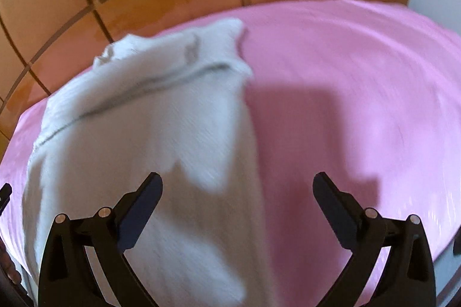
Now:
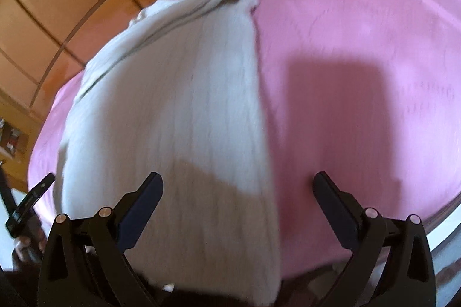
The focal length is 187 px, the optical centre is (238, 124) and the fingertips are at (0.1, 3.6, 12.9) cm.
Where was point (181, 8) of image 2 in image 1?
[153, 64]
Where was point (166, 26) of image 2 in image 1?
[133, 89]
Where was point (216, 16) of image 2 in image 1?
[201, 87]
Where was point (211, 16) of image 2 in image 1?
[194, 86]
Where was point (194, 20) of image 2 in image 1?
[171, 88]
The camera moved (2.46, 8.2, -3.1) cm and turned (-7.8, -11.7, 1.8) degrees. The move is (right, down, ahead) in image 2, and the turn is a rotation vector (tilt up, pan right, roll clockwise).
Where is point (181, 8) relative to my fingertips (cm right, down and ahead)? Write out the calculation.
Match in image 1: (153, 64)
Lens distortion: too large to triangulate
Depth by eye ≈ 23.6 cm
Right of the camera ≈ -8.6 cm
Down from the camera ≈ -17.7 cm
From the fingertips = (right, down, depth) - fingertips = (-8.6, -17.7, 23.6) - (0.1, 3.6, 12.9) = (-8.7, -21.3, 10.7) cm
Would closing now pinch that exact spot? no
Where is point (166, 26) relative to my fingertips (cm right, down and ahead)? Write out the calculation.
Match in image 1: (133, 89)
Lens distortion: too large to triangulate
Depth by eye ≈ 24.1 cm
Right of the camera ≈ -11.0 cm
Down from the camera ≈ -14.9 cm
From the fingertips = (right, down, depth) - fingertips = (-11.0, -14.9, 24.1) - (0.1, 3.6, 12.9) = (-11.1, -18.5, 11.2) cm
Would closing now pinch that exact spot? no
